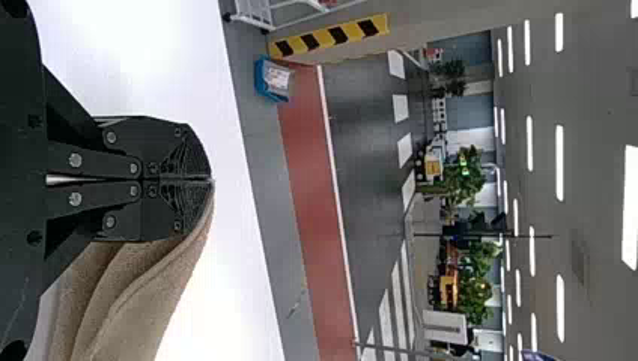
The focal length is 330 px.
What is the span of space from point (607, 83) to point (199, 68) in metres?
4.671

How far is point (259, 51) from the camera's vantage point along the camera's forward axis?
2.066 metres

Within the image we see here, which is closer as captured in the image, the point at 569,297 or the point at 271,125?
the point at 271,125

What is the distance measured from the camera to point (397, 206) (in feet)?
20.449

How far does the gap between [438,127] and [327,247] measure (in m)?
13.034

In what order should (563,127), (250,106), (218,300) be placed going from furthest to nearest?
(563,127) → (250,106) → (218,300)

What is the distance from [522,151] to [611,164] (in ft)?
17.383

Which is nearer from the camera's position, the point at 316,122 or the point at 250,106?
the point at 250,106

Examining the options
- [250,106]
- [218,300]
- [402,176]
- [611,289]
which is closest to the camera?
[218,300]

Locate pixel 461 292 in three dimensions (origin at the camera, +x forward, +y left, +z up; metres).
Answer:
(9.988, -4.377, -3.500)

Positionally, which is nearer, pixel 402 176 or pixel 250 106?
pixel 250 106

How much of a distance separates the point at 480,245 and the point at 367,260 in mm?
10498

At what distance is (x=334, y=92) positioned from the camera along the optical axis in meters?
3.348

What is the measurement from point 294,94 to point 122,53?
7.161 ft

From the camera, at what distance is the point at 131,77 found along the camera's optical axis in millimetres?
380

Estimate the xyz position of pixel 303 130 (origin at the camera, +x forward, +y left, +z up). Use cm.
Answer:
(260.9, 12.7, 39.2)

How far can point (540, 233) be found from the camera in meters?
6.905

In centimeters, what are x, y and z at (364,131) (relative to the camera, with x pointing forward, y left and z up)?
(435.0, -60.9, 63.4)

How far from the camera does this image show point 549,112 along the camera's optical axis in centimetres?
577.7

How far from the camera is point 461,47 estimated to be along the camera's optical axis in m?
13.173

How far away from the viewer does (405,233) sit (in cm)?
668.8

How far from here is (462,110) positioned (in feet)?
45.943

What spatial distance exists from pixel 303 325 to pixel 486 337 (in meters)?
15.321
